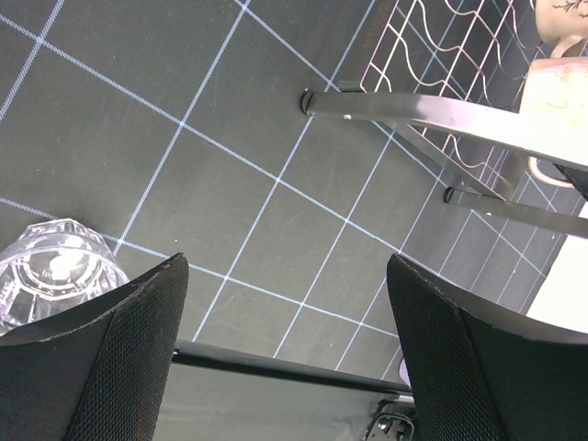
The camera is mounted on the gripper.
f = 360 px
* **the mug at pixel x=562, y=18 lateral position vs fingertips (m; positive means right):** +0.29
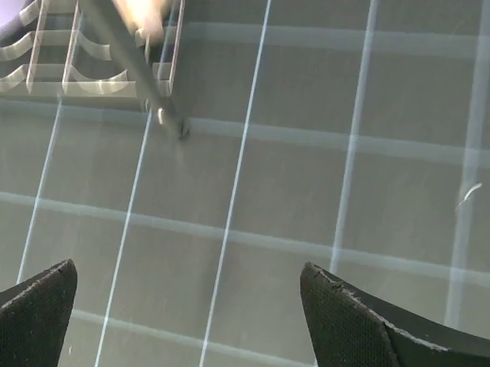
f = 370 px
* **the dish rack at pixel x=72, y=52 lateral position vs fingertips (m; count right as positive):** -0.13
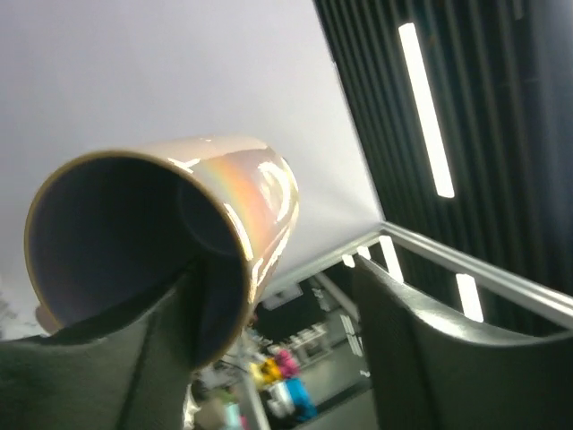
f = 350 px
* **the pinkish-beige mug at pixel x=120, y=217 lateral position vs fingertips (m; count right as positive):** -0.07
